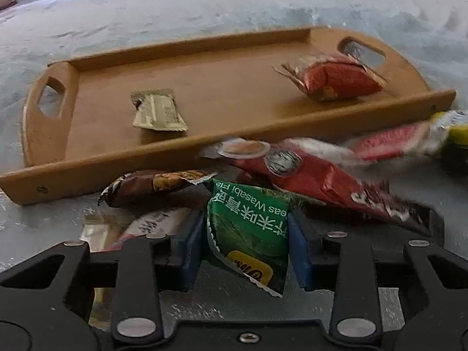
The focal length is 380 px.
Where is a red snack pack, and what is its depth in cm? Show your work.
Location: (337, 81)
Edges: (329, 54), (333, 100)
Size in pixels = sqrt((333 - 329)**2 + (100 - 54)**2) = 46 px
Actual size ~ 4.1 cm
Depth = focal length * actual size / size in pixels = 380 * 4.1 / 46 = 33.9 cm
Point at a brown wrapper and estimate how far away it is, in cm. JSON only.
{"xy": [151, 184], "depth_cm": 18.8}
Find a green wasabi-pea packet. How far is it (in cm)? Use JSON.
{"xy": [246, 229], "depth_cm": 14.0}
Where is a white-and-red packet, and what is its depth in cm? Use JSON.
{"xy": [397, 141], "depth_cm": 22.7}
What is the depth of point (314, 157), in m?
0.193
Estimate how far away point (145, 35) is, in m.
0.586
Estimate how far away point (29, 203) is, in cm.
21.9
